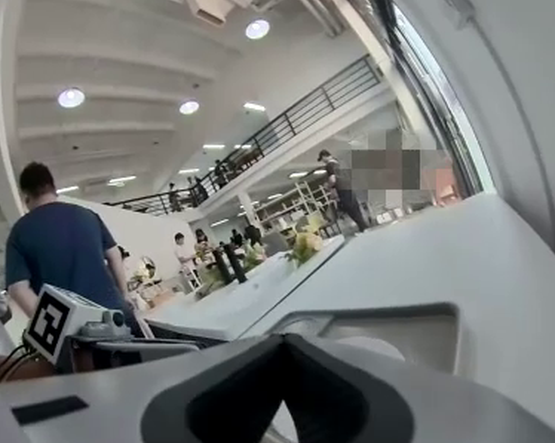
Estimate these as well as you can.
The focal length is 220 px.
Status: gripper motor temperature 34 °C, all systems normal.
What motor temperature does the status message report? The status message reports a gripper motor temperature of 34 °C.
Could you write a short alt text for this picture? A gripper's view across a white table in a bright, high-ceilinged hall with several people in the background.
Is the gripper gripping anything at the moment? Nothing that I can see
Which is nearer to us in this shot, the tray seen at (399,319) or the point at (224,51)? the tray seen at (399,319)
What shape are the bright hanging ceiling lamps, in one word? Round
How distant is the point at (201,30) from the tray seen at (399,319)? 19.0 ft
